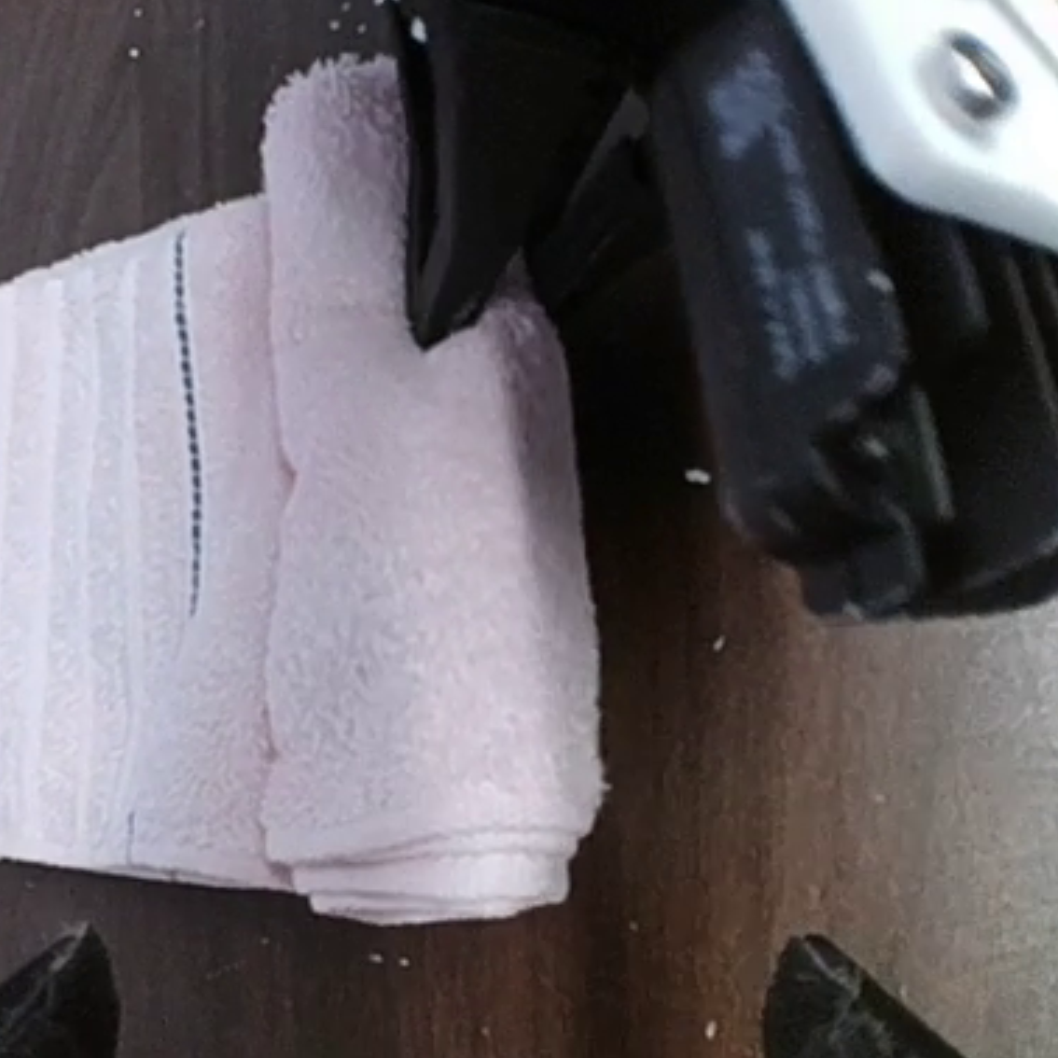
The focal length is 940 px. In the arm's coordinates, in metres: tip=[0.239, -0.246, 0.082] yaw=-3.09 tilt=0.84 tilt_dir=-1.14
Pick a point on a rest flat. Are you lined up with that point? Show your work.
Rest flat: pixel (71, 566)
Where the gripper would land if it went straight down: (596, 930)
Offset right in the image: about -0.115 m
Offset up in the image: about 0.075 m
Image right, in the arm's axes = (cos(yaw), sin(yaw)) = (cos(-3.09), sin(-3.09)) = (-0.999, -0.052)
Image up, in the arm's axes = (-sin(yaw), cos(yaw)) = (0.052, -0.999)
Move = offset right * image right + offset up * image up = -0.115 * (-0.999, -0.052) + 0.075 * (0.052, -0.999) = (0.119, -0.069) m
New position = tip + move = (0.239, -0.246) + (0.119, -0.069) = (0.358, -0.315) m
Distance to move = sqrt(0.119^2 + (-0.069)^2) = 0.138 m
Lined up (within 0.02 m)? 0.138 >= 0.02, so no
